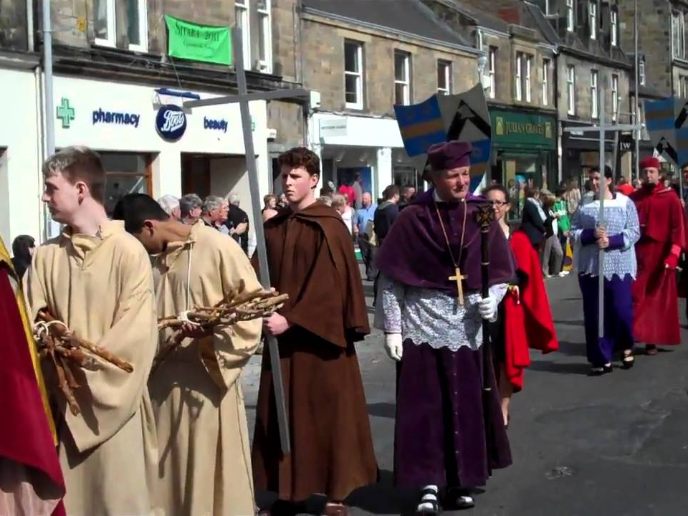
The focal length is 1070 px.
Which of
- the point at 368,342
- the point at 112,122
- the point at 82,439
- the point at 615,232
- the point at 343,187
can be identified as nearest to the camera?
the point at 82,439

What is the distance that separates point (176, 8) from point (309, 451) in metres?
15.6

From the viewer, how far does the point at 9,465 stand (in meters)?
3.43

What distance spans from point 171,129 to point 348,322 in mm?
14910

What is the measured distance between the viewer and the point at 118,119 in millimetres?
18594

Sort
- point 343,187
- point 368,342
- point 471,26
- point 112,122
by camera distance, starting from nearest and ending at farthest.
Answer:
point 368,342 → point 112,122 → point 343,187 → point 471,26

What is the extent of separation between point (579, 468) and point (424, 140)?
19.9 ft

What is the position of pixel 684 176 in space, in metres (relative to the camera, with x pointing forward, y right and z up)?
(12.63, 4.01, 0.96)

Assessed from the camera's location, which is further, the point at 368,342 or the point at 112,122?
the point at 112,122

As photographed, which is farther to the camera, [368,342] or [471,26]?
[471,26]

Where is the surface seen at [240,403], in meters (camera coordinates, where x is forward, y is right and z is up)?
(5.01, -0.49, -0.69)

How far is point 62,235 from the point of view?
4.19 metres

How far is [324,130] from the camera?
24.4 meters

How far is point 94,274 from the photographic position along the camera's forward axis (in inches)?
158

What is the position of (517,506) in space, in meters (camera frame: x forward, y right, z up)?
(5.90, 0.96, -1.37)

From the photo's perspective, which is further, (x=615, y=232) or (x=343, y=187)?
(x=343, y=187)

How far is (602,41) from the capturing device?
4426 cm

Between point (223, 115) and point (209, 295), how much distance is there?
17094 mm

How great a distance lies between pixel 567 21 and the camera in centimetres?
4104

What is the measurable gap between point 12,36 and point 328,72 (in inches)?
383

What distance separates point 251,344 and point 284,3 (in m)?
18.9

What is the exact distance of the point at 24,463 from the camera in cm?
336

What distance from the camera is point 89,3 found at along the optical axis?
1781 cm
